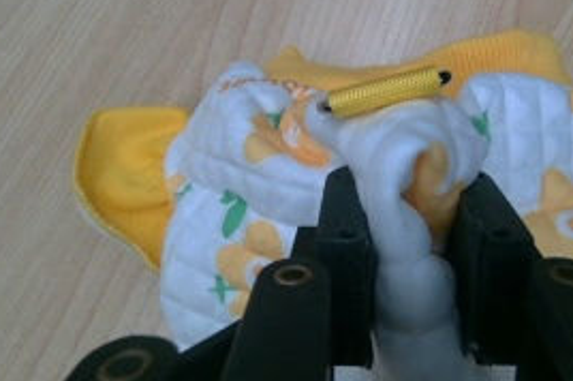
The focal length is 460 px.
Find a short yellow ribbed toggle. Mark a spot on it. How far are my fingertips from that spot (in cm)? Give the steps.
Where the fingertips would meet: at (399, 202), depth ≈ 11.2 cm
Short yellow ribbed toggle: at (362, 97), depth ≈ 9.4 cm
Ahead = object depth − fingertip depth = 9.4 − 11.2 = -1.8 cm
Right of the fingertips ≈ -0.9 cm
Down from the fingertips ≈ -2.2 cm
Total distance = √(ahead² + right² + down²) = √((-1.8)² + (-0.9)² + (-2.2)²) = 3.0 cm
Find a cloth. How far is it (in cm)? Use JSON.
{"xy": [529, 127], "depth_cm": 12.9}
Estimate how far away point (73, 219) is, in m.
0.193
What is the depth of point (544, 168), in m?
0.129
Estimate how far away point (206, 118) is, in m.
0.144
